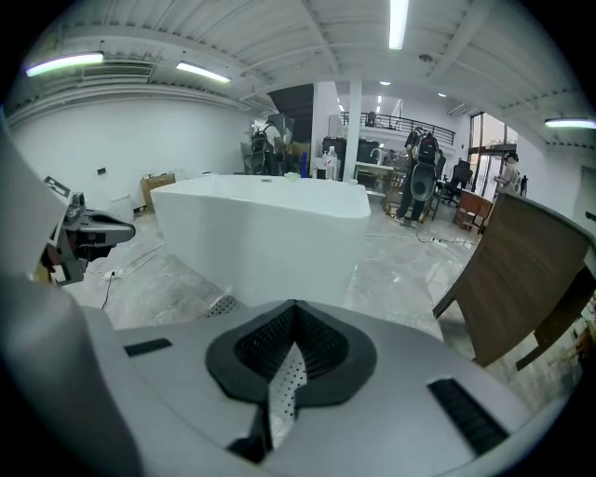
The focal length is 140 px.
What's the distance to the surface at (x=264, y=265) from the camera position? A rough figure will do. 0.5 meters.
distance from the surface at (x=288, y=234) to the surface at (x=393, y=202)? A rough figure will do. 2.5 meters.
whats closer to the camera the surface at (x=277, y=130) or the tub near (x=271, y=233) The tub near (x=271, y=233).
